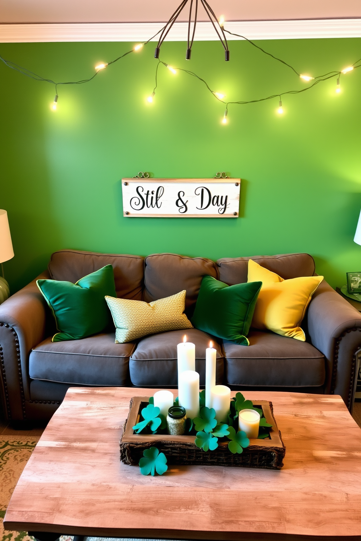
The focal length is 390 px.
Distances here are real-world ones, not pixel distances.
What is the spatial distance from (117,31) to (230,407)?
2.47 meters

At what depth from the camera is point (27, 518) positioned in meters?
1.23

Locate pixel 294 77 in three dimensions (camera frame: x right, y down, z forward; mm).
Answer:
(787, -1327, 2709)

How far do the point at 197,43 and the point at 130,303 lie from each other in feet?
5.93

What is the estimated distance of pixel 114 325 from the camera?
2.64 meters

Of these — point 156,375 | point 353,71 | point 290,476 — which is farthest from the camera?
point 353,71

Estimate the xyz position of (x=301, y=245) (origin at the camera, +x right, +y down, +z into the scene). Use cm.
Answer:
(92, -19, 300)

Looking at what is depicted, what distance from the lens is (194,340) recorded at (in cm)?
236

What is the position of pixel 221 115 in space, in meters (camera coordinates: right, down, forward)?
(0.29, -1.10, 2.78)

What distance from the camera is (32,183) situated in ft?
9.62

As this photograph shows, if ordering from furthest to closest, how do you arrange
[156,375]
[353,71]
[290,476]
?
1. [353,71]
2. [156,375]
3. [290,476]

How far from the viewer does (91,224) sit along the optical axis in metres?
3.00

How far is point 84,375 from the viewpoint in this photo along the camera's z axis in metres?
2.24

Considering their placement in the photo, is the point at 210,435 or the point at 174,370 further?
the point at 174,370

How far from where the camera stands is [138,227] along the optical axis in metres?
2.99

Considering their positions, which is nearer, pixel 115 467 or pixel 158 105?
pixel 115 467

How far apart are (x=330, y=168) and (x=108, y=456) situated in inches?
94.6

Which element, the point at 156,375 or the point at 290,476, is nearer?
the point at 290,476

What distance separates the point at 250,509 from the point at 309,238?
83.9 inches

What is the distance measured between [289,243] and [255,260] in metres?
0.36

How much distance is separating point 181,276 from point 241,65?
1504 mm

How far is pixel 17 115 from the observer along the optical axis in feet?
9.23

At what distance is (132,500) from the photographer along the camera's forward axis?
129cm
